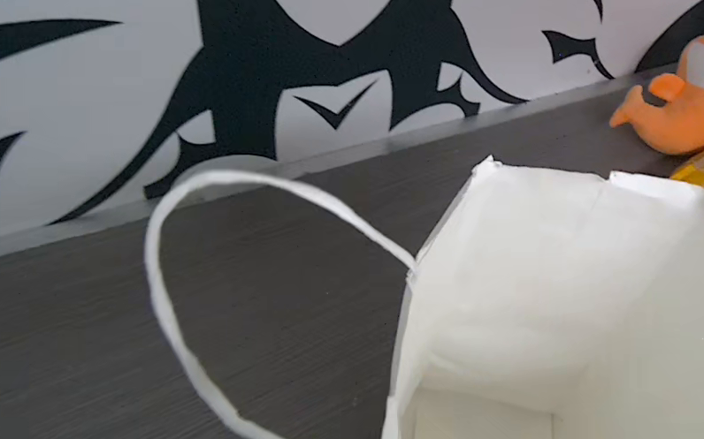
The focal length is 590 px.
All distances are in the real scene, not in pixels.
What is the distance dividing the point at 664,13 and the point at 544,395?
0.527 meters

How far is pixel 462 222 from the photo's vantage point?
0.999 ft

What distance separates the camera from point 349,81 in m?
0.584

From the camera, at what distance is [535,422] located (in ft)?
1.528

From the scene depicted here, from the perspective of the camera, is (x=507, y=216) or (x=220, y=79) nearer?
(x=507, y=216)

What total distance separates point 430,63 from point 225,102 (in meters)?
0.205

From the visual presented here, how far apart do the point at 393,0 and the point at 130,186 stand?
0.922 ft

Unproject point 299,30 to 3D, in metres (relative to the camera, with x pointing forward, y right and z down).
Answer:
(0.523, -0.040, -0.155)

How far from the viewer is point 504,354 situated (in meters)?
0.414

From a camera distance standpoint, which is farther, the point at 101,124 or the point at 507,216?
the point at 101,124

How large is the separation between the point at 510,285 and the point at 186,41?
12.39 inches

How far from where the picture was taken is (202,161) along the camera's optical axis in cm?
58.6

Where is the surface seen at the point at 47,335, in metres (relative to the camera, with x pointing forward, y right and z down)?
(0.498, -0.212, 0.075)

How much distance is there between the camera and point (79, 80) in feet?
1.604

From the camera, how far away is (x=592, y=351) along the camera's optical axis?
388 mm

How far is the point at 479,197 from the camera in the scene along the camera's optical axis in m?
0.295

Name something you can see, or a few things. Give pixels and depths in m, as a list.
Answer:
- shark toy (698,94): 0.624 m
